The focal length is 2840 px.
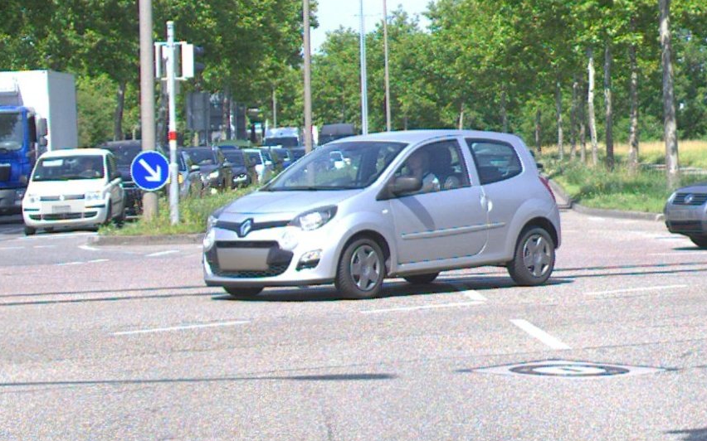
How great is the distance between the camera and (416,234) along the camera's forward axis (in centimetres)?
2538

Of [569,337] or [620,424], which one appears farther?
[569,337]

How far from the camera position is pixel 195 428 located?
13.9 metres

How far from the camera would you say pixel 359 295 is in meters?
25.6

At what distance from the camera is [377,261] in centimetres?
2495

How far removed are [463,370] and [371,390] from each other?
1279 millimetres

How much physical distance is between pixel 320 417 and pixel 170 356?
4113mm

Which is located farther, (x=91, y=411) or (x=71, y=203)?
(x=71, y=203)

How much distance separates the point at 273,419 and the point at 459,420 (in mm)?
956

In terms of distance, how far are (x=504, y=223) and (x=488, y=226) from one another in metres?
0.26

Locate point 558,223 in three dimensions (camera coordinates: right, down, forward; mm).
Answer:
(1918, 28, 26625)

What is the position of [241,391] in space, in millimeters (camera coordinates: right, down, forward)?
(-625, 943, 15882)

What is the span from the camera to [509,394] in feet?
51.0

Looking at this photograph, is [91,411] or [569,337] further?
[569,337]

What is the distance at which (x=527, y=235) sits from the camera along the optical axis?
2628 cm

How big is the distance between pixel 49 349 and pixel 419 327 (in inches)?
117

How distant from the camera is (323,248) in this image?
24913 mm

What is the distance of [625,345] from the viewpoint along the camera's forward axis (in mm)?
18815

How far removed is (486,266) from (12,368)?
8.97m

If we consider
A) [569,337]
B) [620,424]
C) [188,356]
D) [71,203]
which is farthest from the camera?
[71,203]

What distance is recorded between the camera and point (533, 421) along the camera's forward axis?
14075 mm

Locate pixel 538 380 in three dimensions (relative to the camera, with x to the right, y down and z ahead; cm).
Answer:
(107, 92, 1638)

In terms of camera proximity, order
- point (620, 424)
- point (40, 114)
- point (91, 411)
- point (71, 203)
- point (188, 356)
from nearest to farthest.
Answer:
point (620, 424)
point (91, 411)
point (188, 356)
point (71, 203)
point (40, 114)
